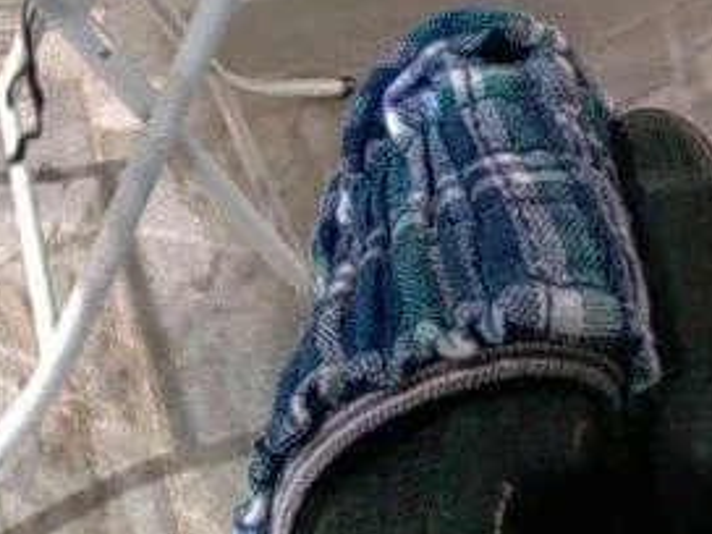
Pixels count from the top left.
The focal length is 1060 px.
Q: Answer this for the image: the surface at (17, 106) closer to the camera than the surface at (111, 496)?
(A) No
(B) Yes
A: A
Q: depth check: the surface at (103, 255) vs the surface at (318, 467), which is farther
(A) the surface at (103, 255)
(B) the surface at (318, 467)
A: A
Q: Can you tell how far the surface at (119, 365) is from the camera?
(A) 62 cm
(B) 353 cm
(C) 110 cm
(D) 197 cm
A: C
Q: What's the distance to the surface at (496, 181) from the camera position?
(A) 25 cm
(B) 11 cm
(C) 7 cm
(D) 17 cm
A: C
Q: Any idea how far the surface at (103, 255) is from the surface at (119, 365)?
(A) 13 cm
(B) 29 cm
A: B
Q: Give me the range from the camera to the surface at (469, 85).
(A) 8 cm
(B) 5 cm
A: A
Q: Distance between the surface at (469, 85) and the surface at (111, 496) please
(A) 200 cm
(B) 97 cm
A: B
